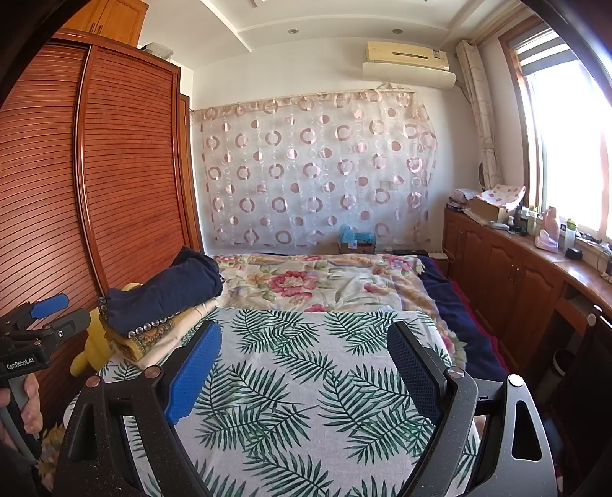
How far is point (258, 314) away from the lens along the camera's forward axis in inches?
22.43

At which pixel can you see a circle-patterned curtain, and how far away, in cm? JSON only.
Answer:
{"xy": [313, 172], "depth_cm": 199.4}

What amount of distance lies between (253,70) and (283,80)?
33.7 centimetres

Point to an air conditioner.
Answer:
[409, 64]

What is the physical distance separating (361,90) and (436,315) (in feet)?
6.161

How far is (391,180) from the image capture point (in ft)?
6.247

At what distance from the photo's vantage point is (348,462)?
228mm

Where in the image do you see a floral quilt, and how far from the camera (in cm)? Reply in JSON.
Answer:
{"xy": [318, 283], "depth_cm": 124.3}

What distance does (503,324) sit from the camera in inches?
41.08

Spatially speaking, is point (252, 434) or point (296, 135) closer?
point (252, 434)

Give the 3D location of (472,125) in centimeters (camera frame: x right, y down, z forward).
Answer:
(159.3, -128.7, 155.5)

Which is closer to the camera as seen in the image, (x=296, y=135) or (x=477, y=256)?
(x=477, y=256)

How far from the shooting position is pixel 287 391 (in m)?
0.356

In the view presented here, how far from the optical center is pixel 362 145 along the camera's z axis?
1.843m

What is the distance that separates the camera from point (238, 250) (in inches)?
93.13

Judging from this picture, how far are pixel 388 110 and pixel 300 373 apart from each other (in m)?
2.115

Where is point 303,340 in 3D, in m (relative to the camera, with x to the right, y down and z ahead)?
(-0.001, 0.163, 0.475)

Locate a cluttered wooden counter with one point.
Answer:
[535, 259]

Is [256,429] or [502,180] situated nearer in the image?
[256,429]

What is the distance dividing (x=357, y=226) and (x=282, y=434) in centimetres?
198.7

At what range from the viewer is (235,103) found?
71.10 inches
